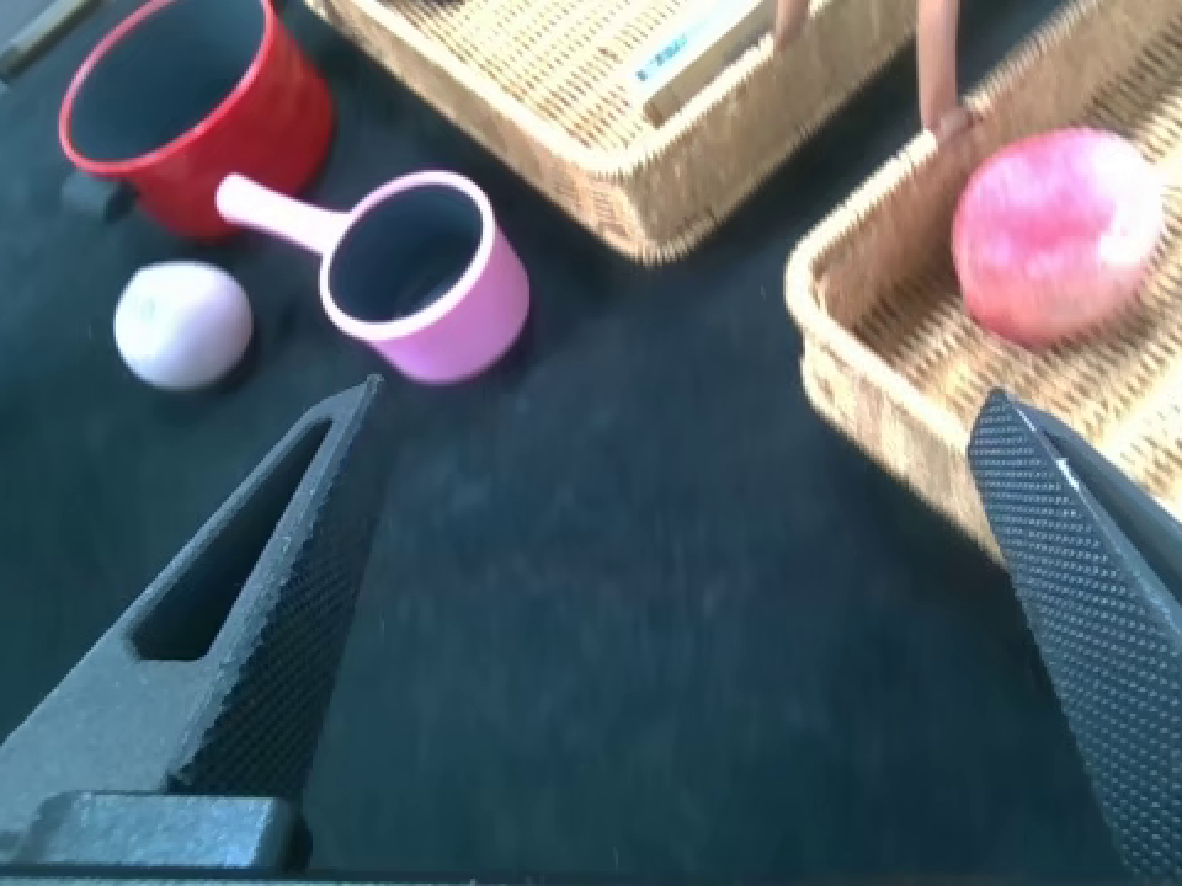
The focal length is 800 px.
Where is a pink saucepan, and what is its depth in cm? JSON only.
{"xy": [422, 271], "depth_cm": 42.5}
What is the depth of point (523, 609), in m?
0.337
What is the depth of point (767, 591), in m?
0.310
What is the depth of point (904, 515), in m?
0.306
